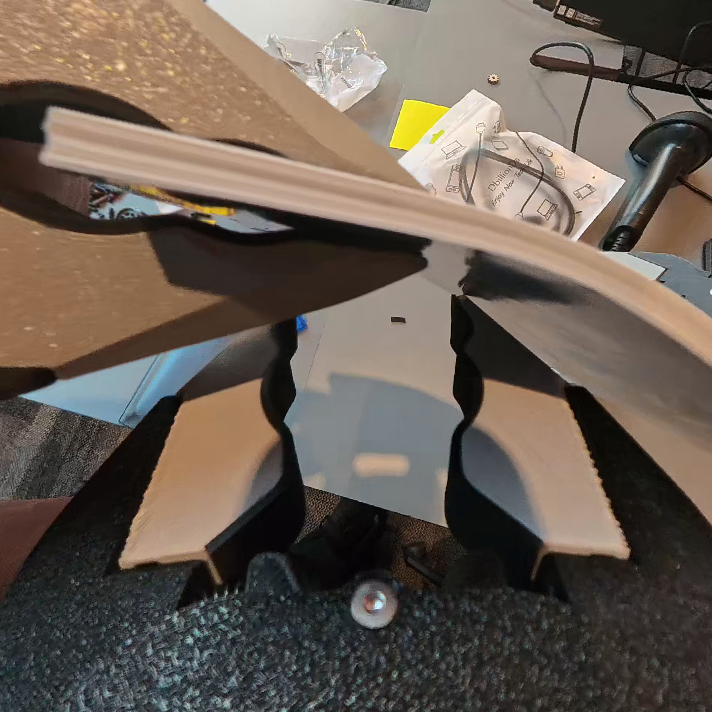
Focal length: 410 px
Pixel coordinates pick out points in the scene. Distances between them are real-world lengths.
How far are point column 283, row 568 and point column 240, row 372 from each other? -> 2.0in
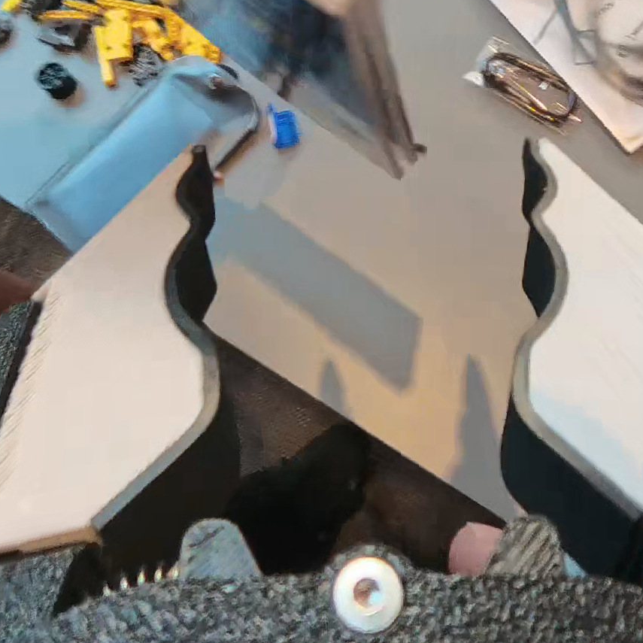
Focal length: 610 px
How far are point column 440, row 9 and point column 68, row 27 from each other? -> 14.8in
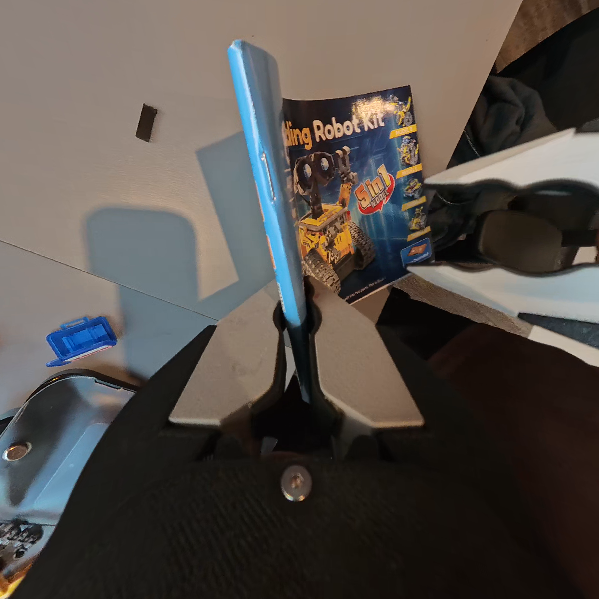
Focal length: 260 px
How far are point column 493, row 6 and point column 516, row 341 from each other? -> 11.2in
